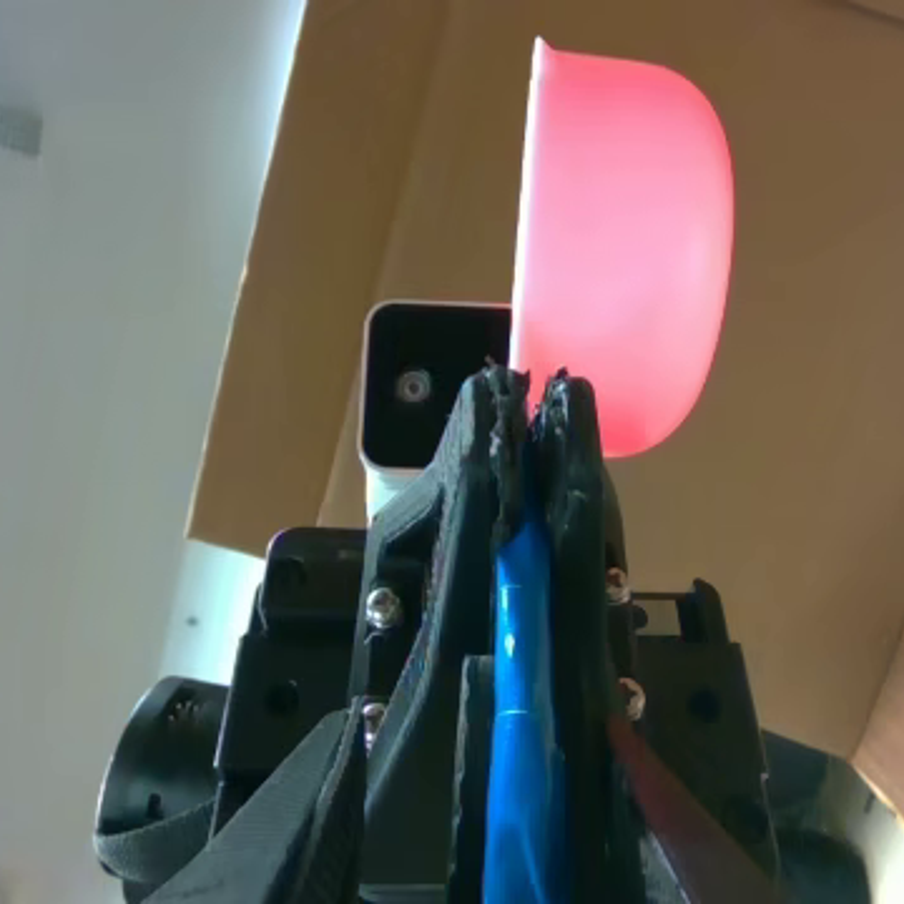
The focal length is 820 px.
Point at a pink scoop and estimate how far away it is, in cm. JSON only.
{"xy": [626, 204], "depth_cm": 12.8}
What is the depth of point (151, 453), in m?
2.17
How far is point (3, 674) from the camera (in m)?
2.34
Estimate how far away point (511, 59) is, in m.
0.78
